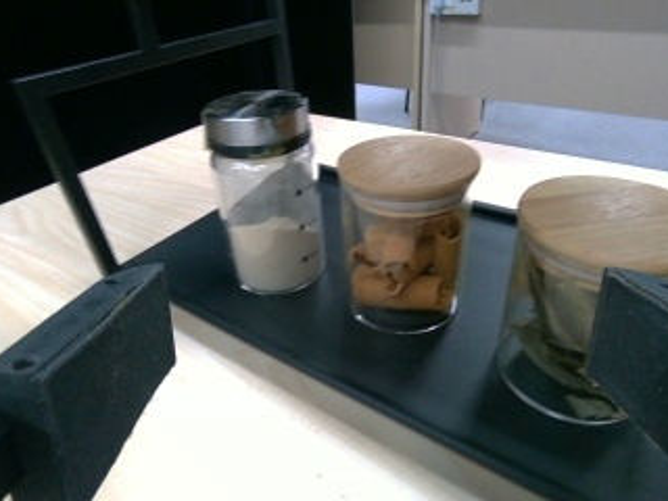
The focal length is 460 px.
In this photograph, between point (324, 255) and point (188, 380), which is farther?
point (324, 255)

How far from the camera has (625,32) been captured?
4.489 feet

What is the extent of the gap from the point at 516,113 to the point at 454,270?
2589 millimetres

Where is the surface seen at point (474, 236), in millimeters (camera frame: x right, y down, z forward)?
(107, -10, 344)

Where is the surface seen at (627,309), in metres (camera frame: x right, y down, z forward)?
(0.054, 0.011, 0.083)

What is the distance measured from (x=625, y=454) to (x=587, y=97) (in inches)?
63.38

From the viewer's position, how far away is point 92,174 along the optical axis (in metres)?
0.522

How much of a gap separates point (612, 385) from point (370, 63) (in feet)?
5.928

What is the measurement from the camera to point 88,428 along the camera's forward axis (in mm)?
65

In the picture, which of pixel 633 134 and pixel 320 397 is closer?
pixel 320 397

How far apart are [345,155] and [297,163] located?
0.033 meters

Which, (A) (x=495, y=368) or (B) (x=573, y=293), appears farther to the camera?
(A) (x=495, y=368)

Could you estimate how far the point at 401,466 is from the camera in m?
0.201

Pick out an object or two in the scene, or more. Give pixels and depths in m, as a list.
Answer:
- metal cap [255,128]: 0.248 m
- round wooden lid [621,222]: 0.181 m

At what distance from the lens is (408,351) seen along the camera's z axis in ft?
0.825

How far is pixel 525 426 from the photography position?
207mm

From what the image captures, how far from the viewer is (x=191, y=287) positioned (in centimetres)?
31.5

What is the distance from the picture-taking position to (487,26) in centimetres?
152.6
